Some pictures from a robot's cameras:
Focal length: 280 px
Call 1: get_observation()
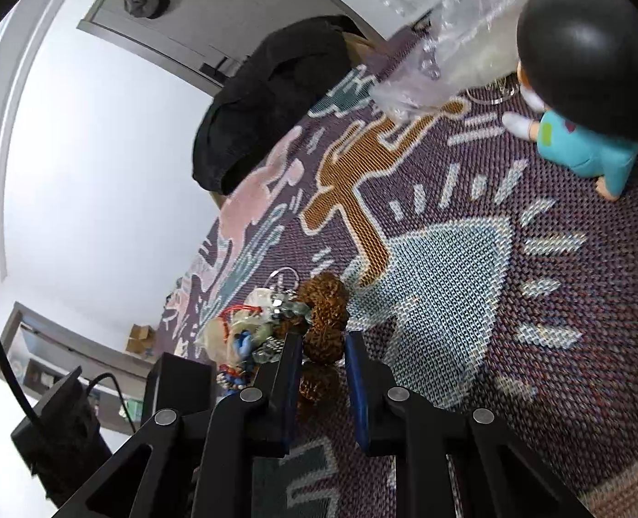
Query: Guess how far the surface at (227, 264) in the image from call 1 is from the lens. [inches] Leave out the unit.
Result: 15.6
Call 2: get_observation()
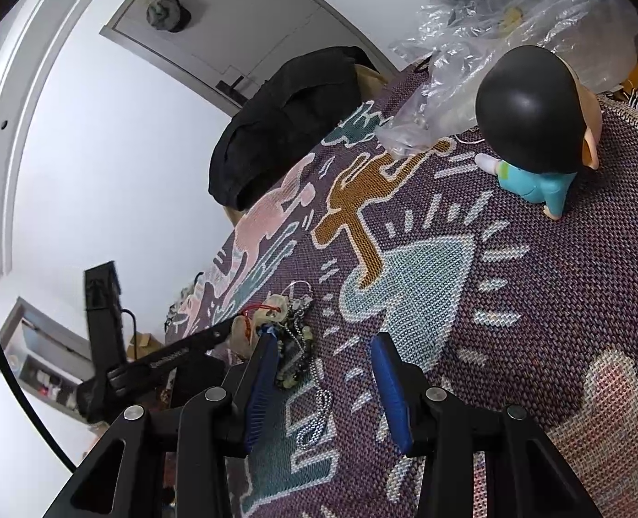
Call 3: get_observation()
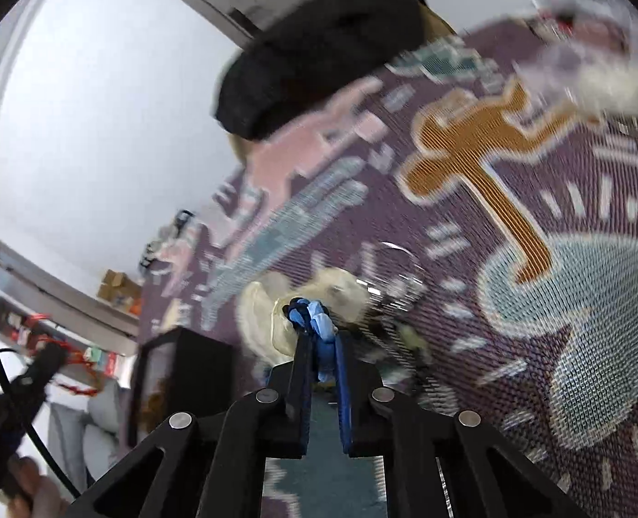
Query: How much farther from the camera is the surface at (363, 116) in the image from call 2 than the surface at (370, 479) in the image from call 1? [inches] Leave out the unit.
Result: 10.9
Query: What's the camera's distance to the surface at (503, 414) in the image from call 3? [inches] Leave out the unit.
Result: 3.6
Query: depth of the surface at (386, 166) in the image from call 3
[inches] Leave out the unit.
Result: 8.9
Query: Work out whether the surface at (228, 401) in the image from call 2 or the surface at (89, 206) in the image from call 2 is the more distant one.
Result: surface at (89, 206) in the image from call 2
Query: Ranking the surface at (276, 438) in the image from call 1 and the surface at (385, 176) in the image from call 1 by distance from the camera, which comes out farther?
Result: surface at (385, 176) in the image from call 1
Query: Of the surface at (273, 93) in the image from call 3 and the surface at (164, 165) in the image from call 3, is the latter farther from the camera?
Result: Yes
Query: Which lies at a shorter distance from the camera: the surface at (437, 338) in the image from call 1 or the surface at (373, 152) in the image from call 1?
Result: surface at (437, 338) in the image from call 1
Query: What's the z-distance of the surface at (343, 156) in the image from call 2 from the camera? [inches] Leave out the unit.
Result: 14.9
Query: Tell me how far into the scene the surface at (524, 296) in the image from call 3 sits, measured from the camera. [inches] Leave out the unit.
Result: 4.4
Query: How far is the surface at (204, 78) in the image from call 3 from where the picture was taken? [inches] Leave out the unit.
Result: 47.9
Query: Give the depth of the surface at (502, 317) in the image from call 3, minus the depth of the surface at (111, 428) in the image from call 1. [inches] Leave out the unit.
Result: -65.4
